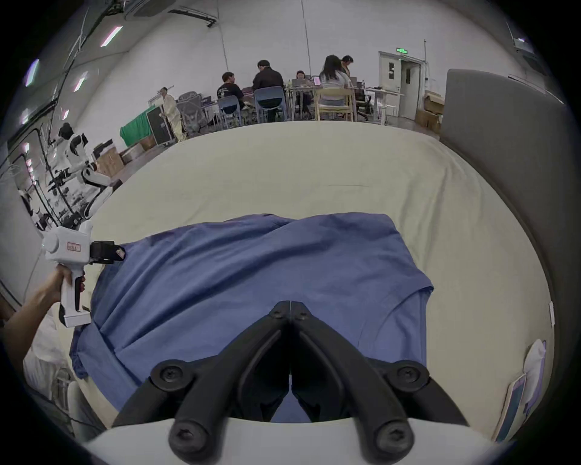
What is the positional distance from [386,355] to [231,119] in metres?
3.97

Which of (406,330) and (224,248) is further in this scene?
(224,248)

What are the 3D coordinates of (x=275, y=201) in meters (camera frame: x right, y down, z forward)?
(-0.030, -0.064, 0.348)

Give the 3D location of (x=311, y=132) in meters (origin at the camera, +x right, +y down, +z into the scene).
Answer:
(0.097, -0.467, 0.714)

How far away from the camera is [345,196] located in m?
0.34

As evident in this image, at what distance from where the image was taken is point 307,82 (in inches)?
111.33

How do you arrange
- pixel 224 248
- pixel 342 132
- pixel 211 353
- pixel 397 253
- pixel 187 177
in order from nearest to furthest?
pixel 211 353 < pixel 397 253 < pixel 224 248 < pixel 187 177 < pixel 342 132

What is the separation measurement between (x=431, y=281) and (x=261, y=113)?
3.06 m

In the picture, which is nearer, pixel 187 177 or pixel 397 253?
pixel 397 253

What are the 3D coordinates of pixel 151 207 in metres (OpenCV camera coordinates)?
(-0.428, -0.078, 0.417)

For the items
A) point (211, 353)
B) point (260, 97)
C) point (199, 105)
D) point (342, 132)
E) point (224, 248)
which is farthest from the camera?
point (199, 105)

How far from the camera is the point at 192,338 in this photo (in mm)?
145

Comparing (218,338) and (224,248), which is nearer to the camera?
(218,338)

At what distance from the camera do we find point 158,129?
10.951 feet

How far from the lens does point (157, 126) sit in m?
3.27

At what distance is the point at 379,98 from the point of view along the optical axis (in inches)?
83.70

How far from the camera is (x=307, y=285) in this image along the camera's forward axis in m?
0.17

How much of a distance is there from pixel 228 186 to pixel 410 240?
1.384 feet

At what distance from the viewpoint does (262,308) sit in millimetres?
164

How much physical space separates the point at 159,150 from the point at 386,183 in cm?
599.7

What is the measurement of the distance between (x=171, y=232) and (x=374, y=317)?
37.2 cm

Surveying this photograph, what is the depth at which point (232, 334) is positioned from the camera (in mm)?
146

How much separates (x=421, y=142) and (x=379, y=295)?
0.88 meters
